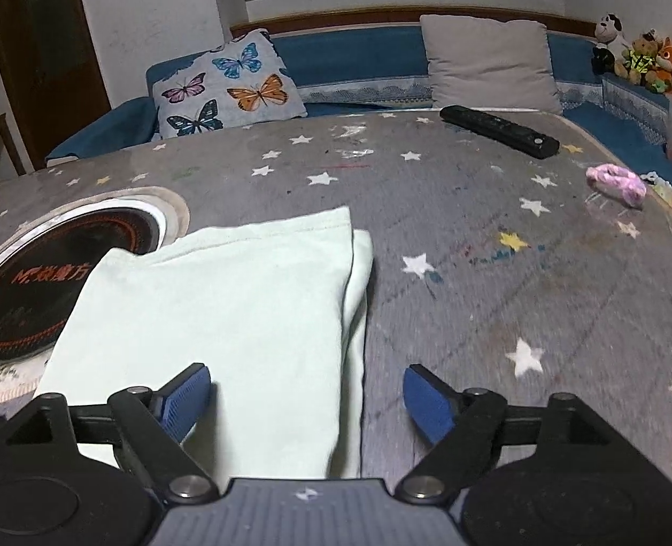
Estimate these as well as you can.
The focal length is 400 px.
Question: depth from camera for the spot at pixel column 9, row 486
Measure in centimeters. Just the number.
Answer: 4.0

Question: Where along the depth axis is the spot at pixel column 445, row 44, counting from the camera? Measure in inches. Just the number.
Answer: 57.0

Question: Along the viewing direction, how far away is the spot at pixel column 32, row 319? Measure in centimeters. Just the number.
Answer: 25.6

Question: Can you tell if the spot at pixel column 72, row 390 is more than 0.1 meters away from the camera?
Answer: yes

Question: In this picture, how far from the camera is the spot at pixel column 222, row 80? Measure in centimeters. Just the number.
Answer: 148.0

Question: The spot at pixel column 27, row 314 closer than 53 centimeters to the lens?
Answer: yes

